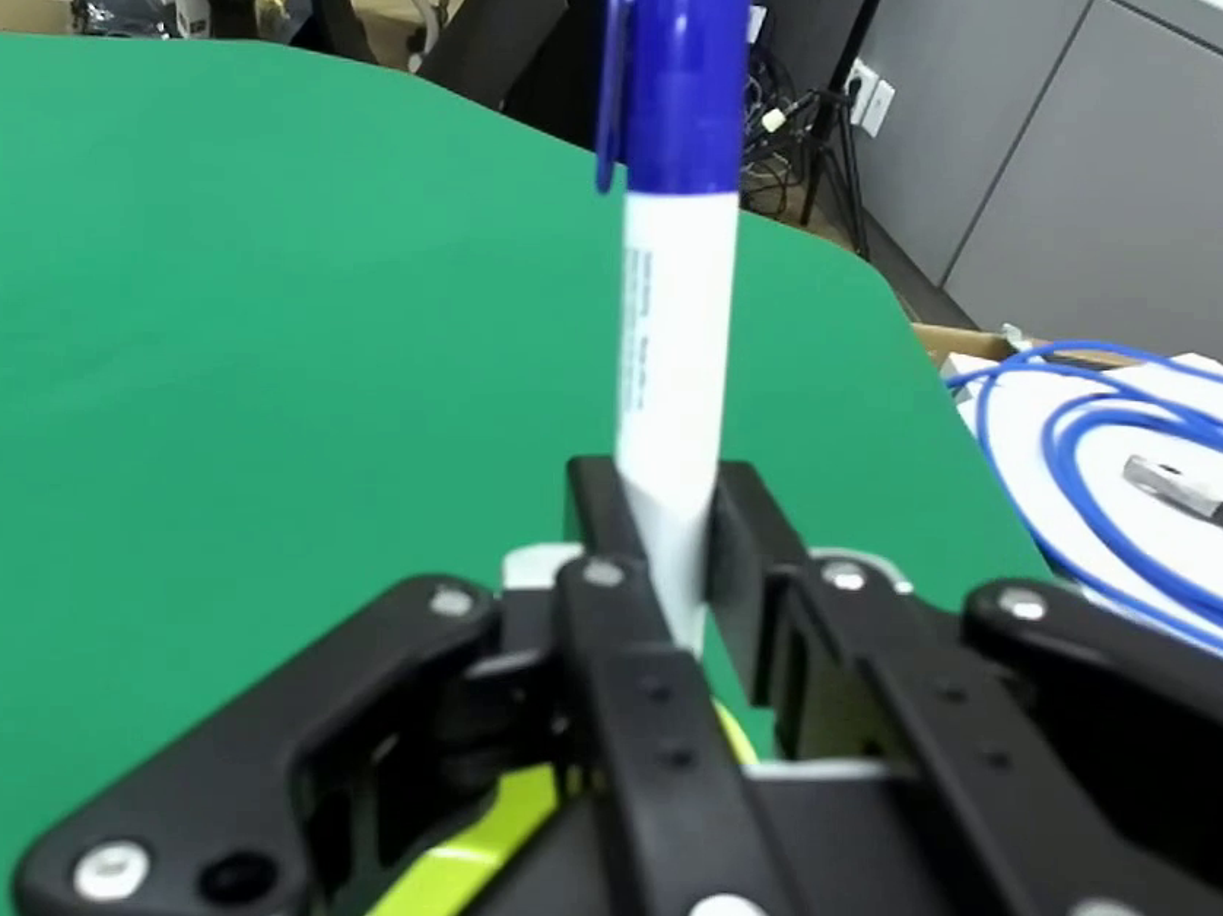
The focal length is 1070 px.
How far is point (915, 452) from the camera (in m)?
0.488
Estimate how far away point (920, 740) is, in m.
0.091
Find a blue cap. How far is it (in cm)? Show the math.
Pixel: (674, 76)
Opposite edges: (605, 41), (747, 49)
Span in pixels = sqrt((747 - 605)**2 + (49 - 41)**2) = 142 px
Real span ~ 1.9 cm
Distance = focal length * real span / span in pixels = 1070 * 1.9 / 142 = 14.3 cm
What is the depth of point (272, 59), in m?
0.707
